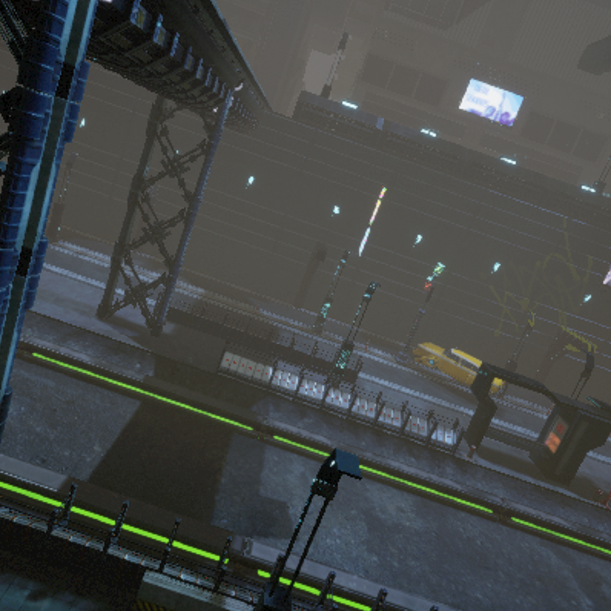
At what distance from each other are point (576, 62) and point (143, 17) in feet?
158

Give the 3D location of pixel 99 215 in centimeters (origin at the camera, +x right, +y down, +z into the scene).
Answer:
(-1472, -644, 3359)

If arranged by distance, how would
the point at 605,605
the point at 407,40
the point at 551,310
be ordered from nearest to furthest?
the point at 605,605 → the point at 551,310 → the point at 407,40

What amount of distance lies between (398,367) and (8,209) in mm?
26100

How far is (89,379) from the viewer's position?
61.6ft

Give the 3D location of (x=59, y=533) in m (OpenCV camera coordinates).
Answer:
(-5.10, 4.66, 10.10)

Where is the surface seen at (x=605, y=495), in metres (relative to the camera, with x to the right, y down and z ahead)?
(13.53, 8.50, 23.94)

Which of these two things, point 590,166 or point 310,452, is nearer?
point 310,452

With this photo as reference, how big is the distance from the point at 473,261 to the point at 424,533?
2130 cm

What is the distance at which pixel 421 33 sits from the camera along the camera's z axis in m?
43.8

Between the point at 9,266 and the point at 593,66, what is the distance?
4120 centimetres

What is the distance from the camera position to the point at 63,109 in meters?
7.23

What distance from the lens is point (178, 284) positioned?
30309 mm

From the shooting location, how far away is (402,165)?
3262 cm

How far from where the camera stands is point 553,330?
35789 mm

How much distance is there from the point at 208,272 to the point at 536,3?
124 feet

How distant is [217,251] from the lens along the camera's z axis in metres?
34.3

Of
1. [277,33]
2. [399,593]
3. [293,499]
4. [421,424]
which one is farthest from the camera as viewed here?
[277,33]

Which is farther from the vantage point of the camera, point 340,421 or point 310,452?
point 340,421

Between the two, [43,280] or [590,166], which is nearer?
[43,280]

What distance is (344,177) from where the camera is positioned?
32813 mm

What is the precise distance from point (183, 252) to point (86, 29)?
47.4 ft

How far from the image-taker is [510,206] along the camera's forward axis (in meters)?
33.4
